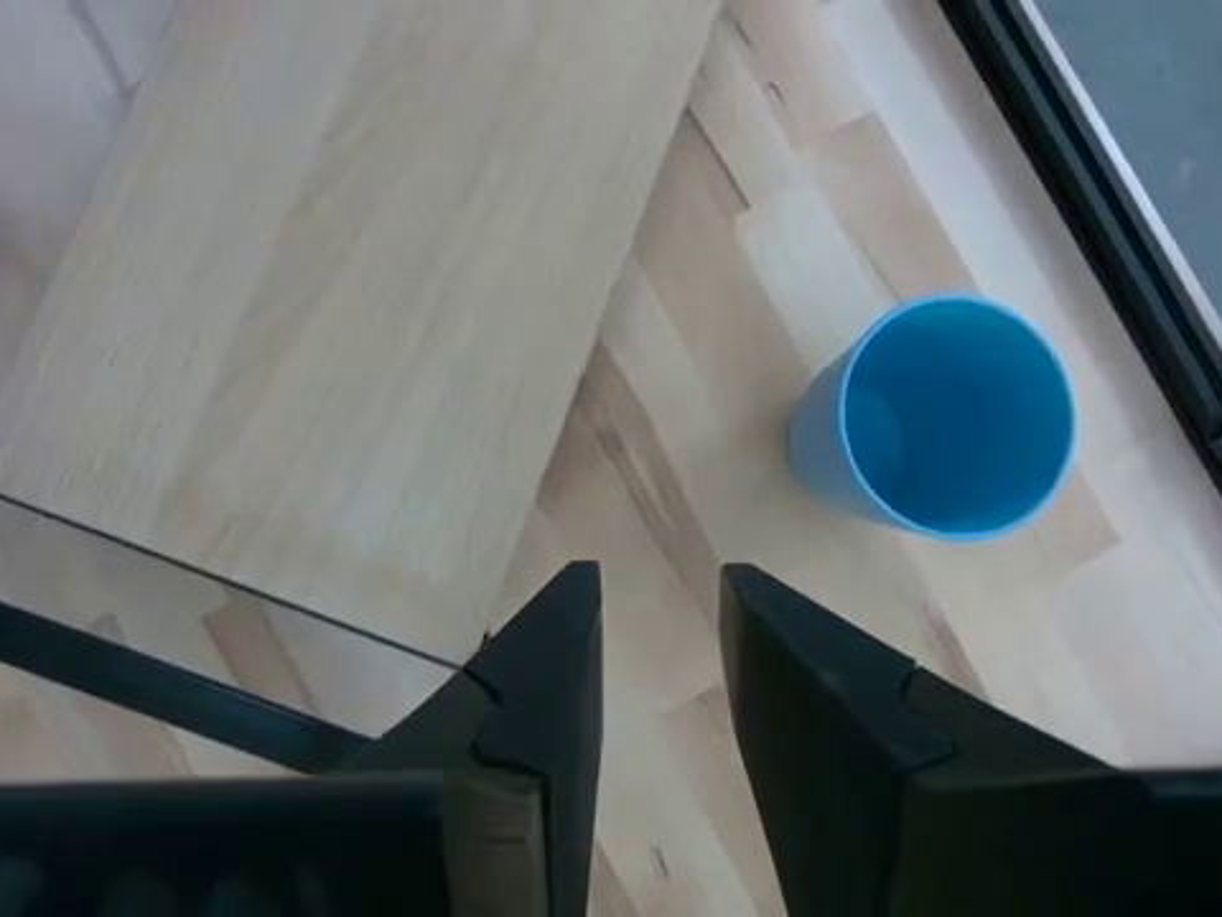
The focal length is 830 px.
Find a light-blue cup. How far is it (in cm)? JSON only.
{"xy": [930, 434], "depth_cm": 34.3}
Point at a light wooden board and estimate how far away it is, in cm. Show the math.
Position in the image: (286, 396)
Opposite edges: (113, 156), (592, 336)
Span in pixels = √((592 − 113)² + (336 − 156)²) = 512 px
Real span ≈ 19.1 cm
Distance = focal length × real span / span in pixels = 830 × 19.1 / 512 = 31.0 cm
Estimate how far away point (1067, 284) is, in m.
0.374
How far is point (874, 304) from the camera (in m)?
0.368
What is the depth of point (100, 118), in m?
0.352
